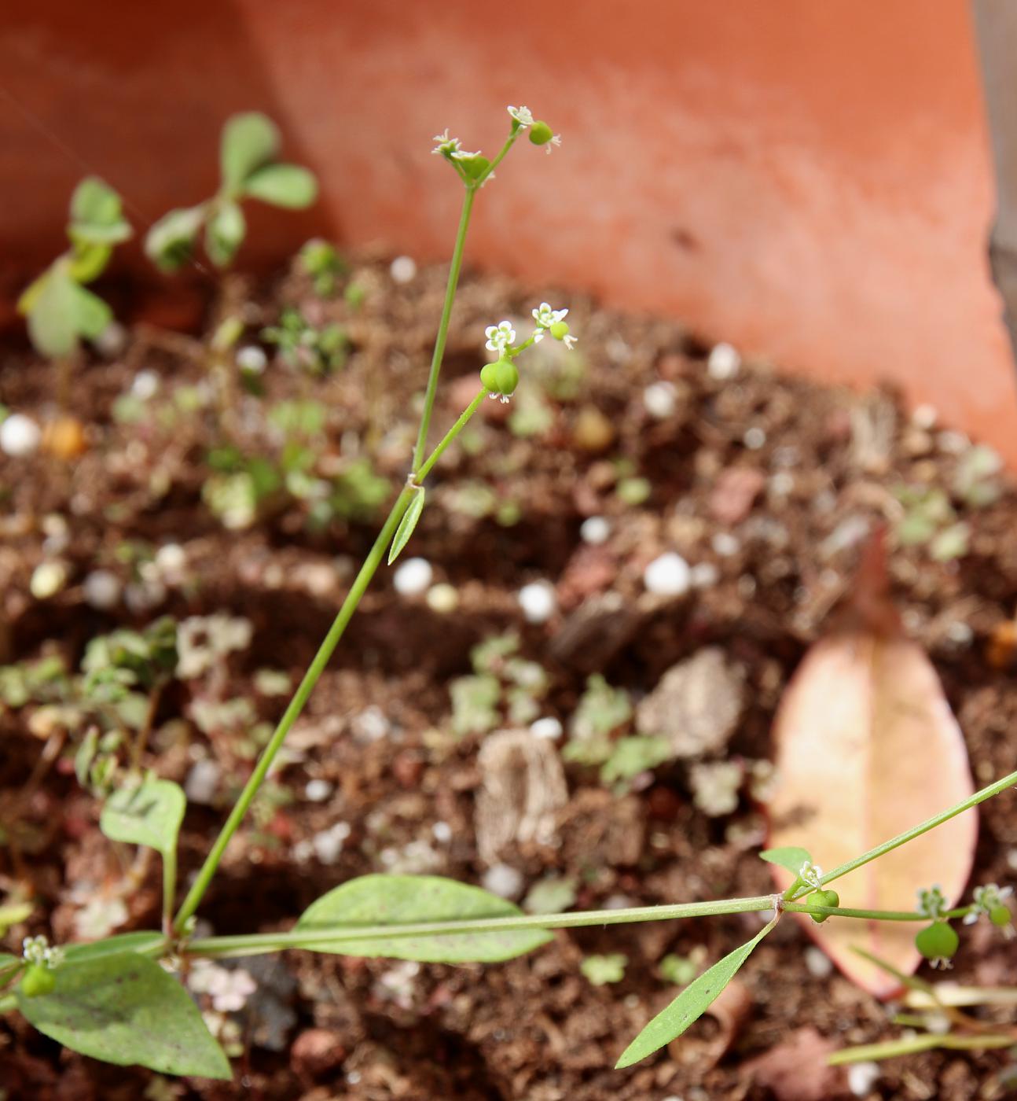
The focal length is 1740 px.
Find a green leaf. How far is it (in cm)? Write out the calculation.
Pixel: (415, 911)
Edge pixels: (307, 908), (549, 935)
Size in pixels = √((549 - 307)² + (935 - 908)²) = 244 px
True size ≈ 2.3 cm
Distance from the camera = focal length · true size / size in pixels = 1740 · 2.3 / 244 = 16.4 cm
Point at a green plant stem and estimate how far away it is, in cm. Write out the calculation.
Pixel: (526, 922)
Edge pixels: (190, 944), (923, 917)
Size in pixels = √((923 - 190)² + (944 - 917)²) = 733 px
True size ≈ 6.5 cm
Distance from the camera = focal length · true size / size in pixels = 1740 · 6.5 / 733 = 15.4 cm
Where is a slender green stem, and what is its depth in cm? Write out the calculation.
Pixel: (295, 708)
Edge pixels: (176, 929), (411, 490)
Size in pixels = √((411 - 176)² + (929 - 490)²) = 498 px
True size ≈ 4.5 cm
Distance from the camera = focal length · true size / size in pixels = 1740 · 4.5 / 498 = 15.7 cm
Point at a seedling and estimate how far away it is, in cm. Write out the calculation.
Pixel: (71, 275)
Edge pixels: (60, 403), (104, 183)
Size in pixels = √((104 - 60)² + (403 - 183)²) = 224 px
True size ≈ 2.6 cm
Distance from the camera = focal length · true size / size in pixels = 1740 · 2.6 / 224 = 20.2 cm
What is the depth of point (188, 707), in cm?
20.5
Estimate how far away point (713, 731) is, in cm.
20.1
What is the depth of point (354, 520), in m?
0.223
